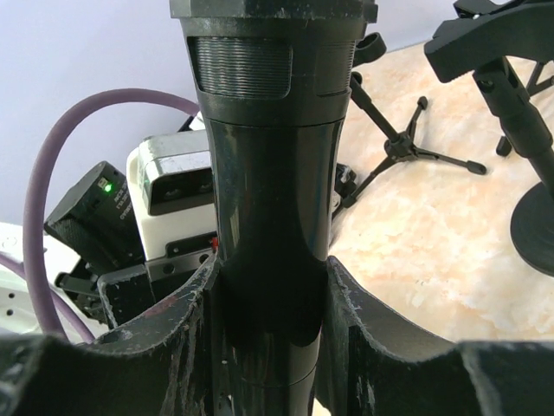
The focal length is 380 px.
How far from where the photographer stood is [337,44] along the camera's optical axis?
8.5cm

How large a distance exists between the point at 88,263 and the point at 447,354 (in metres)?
0.267

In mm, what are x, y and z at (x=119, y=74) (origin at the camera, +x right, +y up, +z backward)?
(-323, 274, -775)

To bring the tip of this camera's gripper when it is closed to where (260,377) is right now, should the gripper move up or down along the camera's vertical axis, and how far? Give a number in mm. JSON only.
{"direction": "down", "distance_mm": 36}

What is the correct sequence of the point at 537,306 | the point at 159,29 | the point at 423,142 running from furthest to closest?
the point at 159,29
the point at 423,142
the point at 537,306

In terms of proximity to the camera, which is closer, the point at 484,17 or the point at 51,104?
the point at 484,17

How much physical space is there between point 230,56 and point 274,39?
1.1 centimetres

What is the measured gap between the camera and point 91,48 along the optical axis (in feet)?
2.454

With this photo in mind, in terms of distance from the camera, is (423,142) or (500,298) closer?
(500,298)

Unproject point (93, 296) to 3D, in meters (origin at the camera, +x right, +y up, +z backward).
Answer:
(-0.149, -0.072, -0.307)

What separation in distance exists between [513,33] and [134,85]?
74.8 centimetres

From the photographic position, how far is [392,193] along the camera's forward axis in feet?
1.723

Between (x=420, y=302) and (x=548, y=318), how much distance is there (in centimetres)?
11.9

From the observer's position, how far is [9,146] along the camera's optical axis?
0.715 m

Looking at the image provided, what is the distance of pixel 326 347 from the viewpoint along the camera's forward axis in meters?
0.119

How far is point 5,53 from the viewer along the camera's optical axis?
0.692 metres

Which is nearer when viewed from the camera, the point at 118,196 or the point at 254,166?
the point at 254,166

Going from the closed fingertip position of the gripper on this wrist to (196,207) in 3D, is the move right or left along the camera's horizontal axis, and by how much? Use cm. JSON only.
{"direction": "left", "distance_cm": 4.1}

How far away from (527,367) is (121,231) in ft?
0.817

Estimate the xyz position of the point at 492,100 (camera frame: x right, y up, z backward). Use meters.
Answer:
(0.143, 0.071, -0.242)

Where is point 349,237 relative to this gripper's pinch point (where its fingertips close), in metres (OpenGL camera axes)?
(0.105, -0.021, -0.393)

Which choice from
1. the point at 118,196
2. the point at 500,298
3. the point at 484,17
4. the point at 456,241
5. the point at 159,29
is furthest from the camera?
the point at 159,29

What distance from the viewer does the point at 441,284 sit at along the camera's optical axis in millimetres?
386

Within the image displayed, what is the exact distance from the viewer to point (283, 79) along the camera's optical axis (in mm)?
84

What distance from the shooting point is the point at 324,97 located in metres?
0.090

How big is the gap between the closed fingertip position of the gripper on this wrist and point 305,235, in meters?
0.044

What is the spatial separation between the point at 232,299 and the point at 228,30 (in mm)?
76
